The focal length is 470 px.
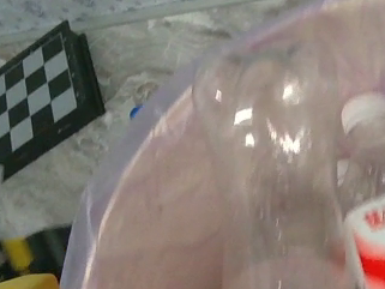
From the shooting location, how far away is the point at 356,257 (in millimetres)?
205

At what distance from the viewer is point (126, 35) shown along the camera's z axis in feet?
2.417

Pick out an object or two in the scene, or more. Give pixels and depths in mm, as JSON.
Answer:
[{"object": "checkerboard", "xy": [1, 122], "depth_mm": 739}, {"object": "bin", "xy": [132, 227], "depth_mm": 232}]

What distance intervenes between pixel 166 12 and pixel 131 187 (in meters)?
0.535

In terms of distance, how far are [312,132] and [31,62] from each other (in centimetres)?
65.4

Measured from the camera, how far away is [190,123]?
0.738ft

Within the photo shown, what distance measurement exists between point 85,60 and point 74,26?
0.117m

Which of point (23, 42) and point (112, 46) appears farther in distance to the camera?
point (23, 42)

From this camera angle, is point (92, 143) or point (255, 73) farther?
point (92, 143)

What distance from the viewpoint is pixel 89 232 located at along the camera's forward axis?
0.720 ft

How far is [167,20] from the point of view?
70.3 cm

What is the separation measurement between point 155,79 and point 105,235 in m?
0.467

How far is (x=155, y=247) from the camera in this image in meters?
0.246

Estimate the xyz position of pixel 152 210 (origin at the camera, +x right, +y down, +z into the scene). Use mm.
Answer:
(-19, 33, 241)

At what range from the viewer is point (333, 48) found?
0.221 meters

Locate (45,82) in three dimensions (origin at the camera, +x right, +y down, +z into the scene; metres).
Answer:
(-0.219, -0.095, 0.723)

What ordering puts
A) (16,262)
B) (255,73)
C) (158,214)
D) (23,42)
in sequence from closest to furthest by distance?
(255,73) < (158,214) < (16,262) < (23,42)

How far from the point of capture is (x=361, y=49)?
222mm
